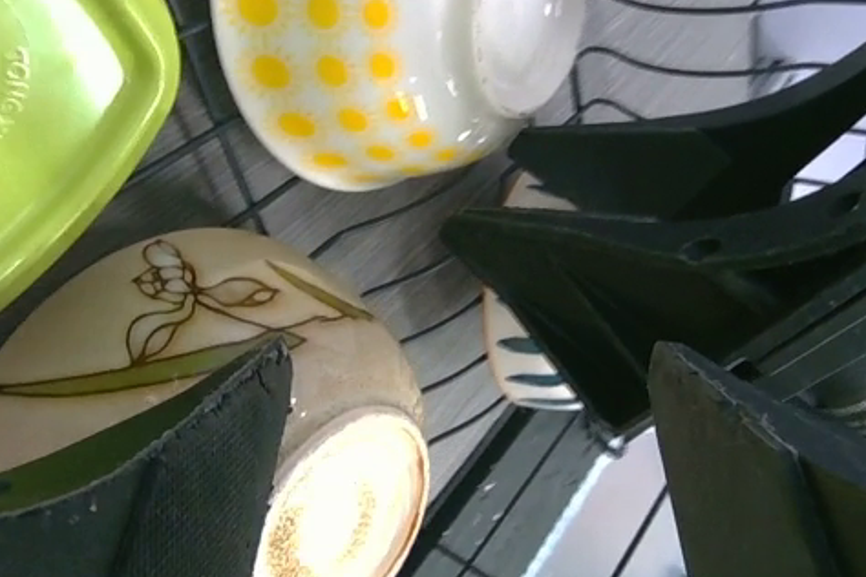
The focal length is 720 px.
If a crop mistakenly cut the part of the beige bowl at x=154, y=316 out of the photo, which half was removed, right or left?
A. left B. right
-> A.
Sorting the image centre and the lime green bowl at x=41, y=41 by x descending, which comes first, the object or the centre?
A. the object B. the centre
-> B.
